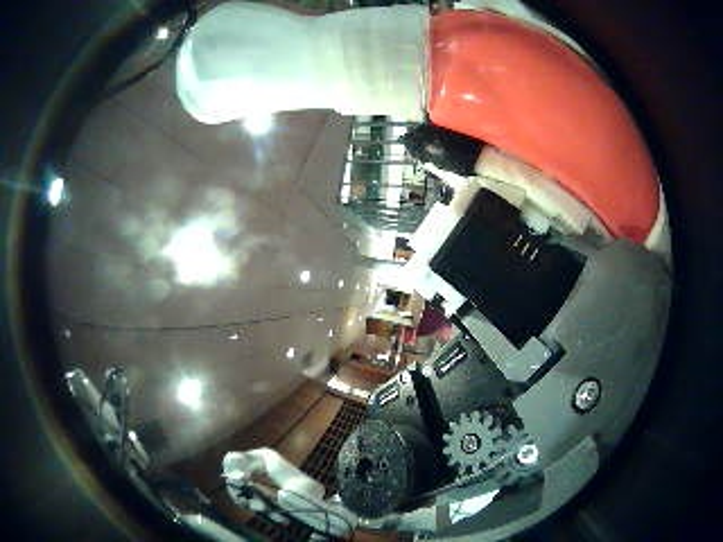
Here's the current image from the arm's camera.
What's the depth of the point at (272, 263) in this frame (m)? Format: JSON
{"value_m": 2.75}
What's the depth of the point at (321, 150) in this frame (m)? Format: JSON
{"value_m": 3.25}
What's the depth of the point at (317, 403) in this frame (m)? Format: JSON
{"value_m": 3.48}
